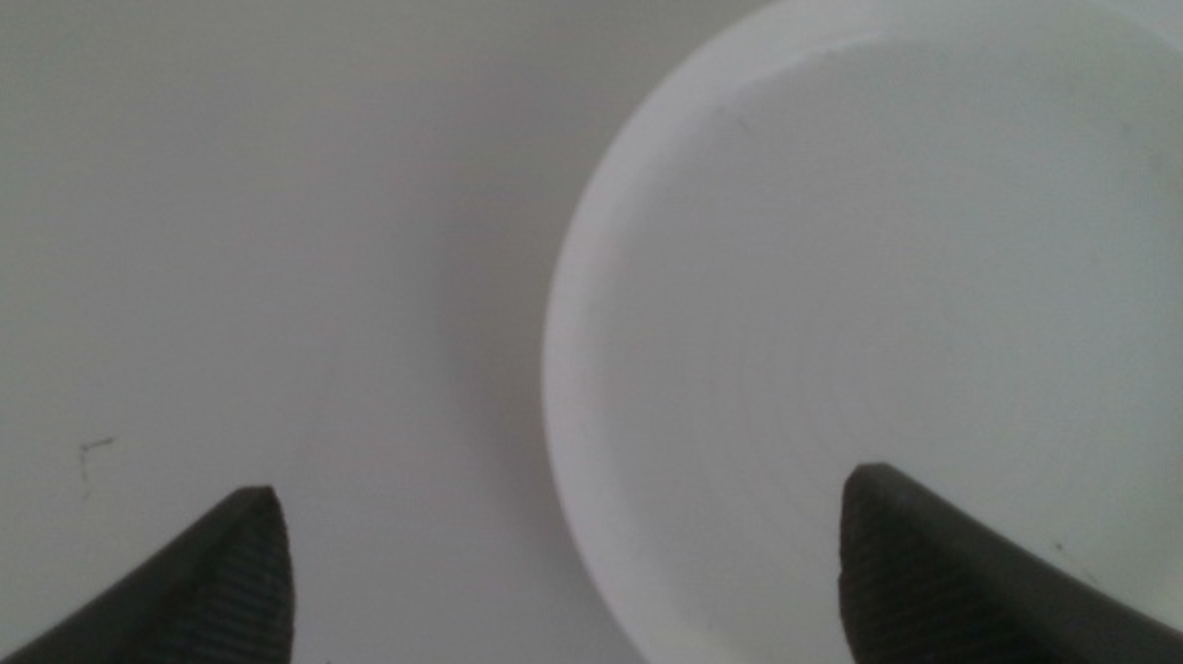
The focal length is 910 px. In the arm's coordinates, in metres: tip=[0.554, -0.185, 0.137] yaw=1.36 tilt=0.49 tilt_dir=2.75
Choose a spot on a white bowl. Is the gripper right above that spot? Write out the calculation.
White bowl: at (863, 313)
Where the gripper would land: (522, 489)
Offset right in the image ≈ 0.086 m
Offset up in the image ≈ 0.042 m
Image right, in the arm's axes = (cos(yaw), sin(yaw)) = (cos(1.36), sin(1.36)) = (0.209, 0.978)
Image up, in the arm's axes = (-sin(yaw), cos(yaw)) = (-0.978, 0.209)
Move = offset right × image right + offset up × image up = 0.086 × (0.209, 0.978) + 0.042 × (-0.978, 0.209) = (-0.023, 0.093) m
New position = tip + move = (0.554, -0.185) + (-0.023, 0.093) = (0.531, -0.092) m
Length of the move = √((-0.023)² + 0.093²) = 0.096 m
Lined up (within 0.02 m)? 0.096 ≥ 0.02, so no
